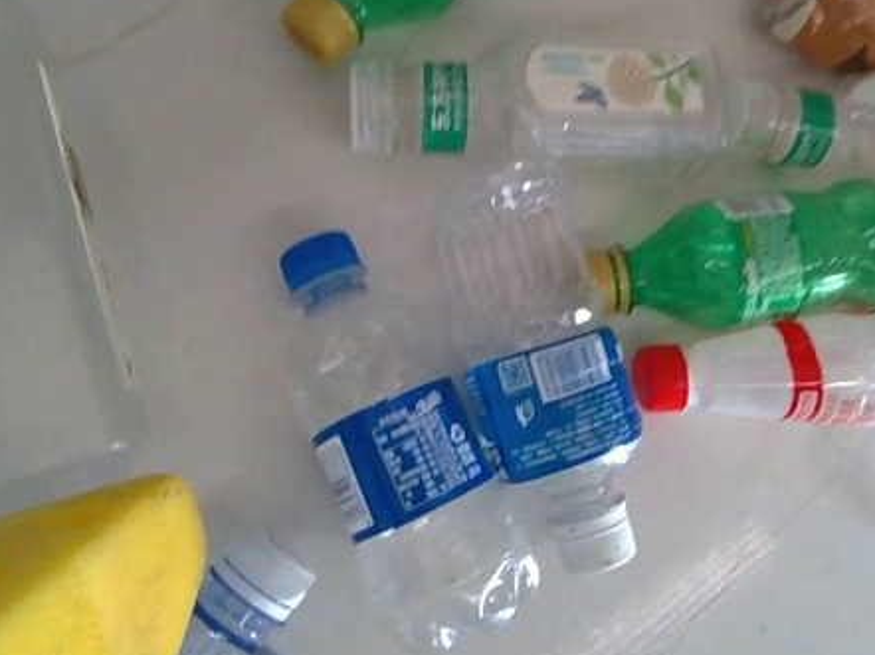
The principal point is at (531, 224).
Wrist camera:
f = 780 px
Q: How is the blue label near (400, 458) positioned relative to the camera? Give its x, y, z in m, where the axes are x right, y down, z forward.
A: (-0.045, 0.081, 0.269)
